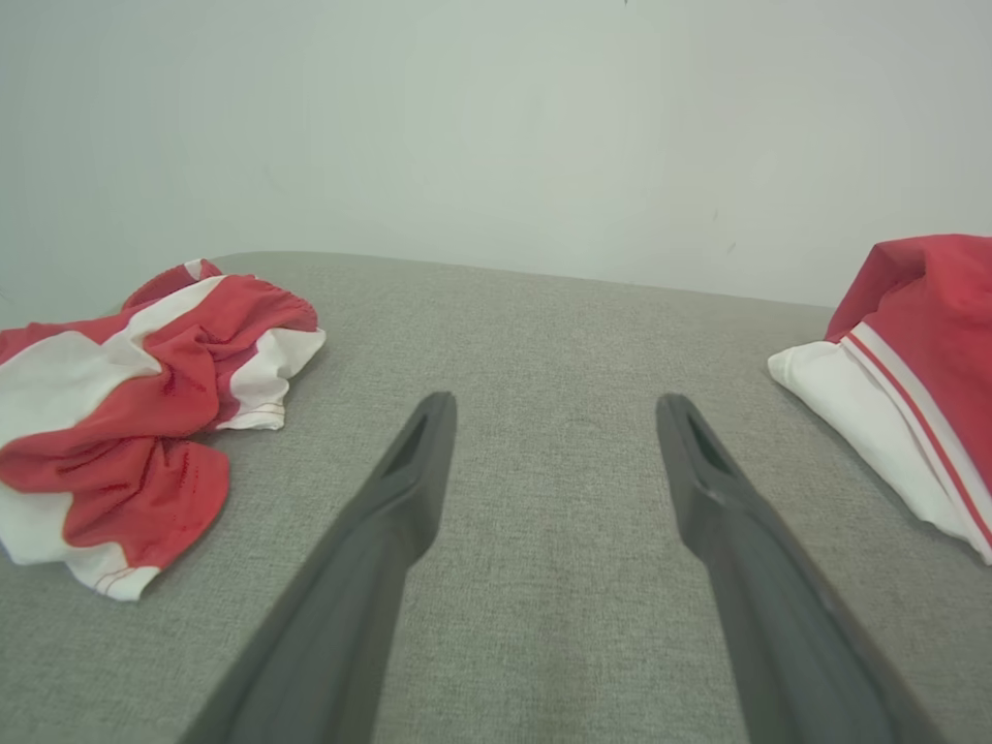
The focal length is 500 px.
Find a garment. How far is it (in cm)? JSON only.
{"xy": [80, 476], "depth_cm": 17.9}
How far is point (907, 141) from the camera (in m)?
0.57
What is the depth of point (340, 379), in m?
0.29
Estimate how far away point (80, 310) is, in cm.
71.4
